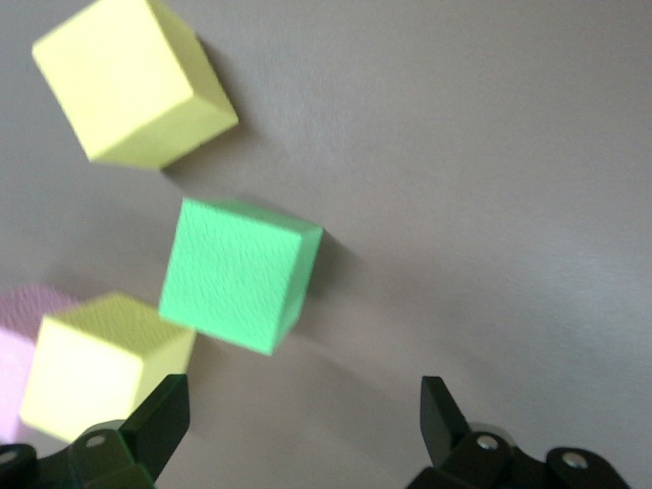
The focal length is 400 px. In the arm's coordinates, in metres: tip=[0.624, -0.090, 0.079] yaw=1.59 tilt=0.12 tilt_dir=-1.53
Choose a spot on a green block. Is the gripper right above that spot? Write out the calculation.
Green block: pixel (240, 275)
Where the gripper would land: (329, 335)
Offset right in the image: about -0.033 m
Offset up in the image: about 0.049 m
Image right, in the arm's axes = (cos(yaw), sin(yaw)) = (cos(1.59), sin(1.59)) = (-0.019, 1.000)
Image up, in the arm's axes = (-sin(yaw), cos(yaw)) = (-1.000, -0.019)
Move = offset right * image right + offset up * image up = -0.033 * (-0.019, 1.000) + 0.049 * (-1.000, -0.019) = (-0.048, -0.034) m
New position = tip + move = (0.624, -0.090) + (-0.048, -0.034) = (0.576, -0.124) m
Distance to move = sqrt((-0.048)^2 + (-0.034)^2) = 0.059 m
Lined up (within 0.02 m)? 0.059 >= 0.02, so no
